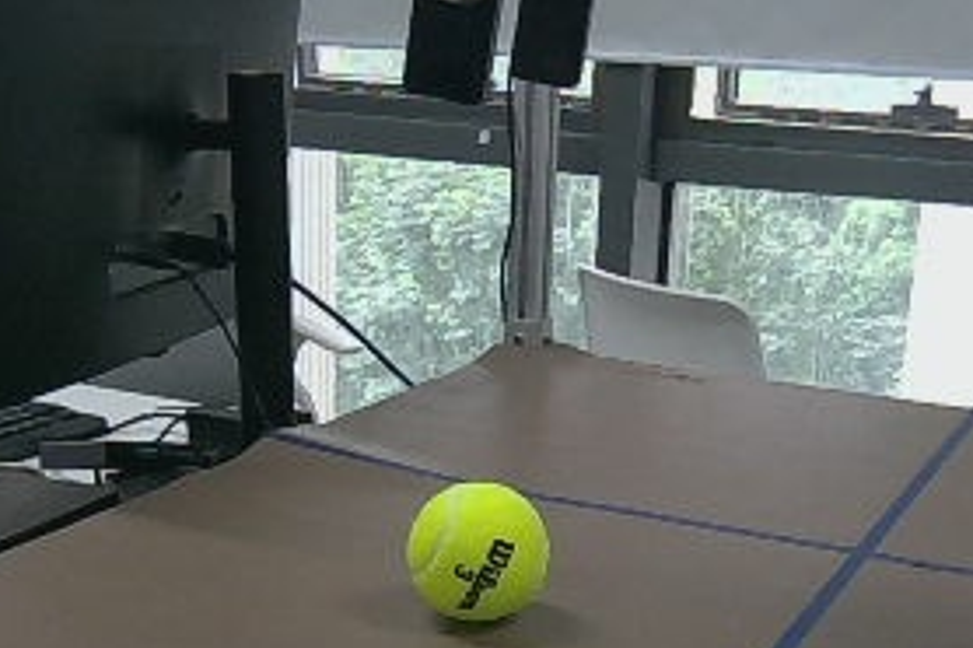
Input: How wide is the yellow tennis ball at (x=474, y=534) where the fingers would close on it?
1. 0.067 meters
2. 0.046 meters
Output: 1.
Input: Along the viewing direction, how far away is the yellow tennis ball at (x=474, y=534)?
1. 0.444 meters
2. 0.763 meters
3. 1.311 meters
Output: 2.
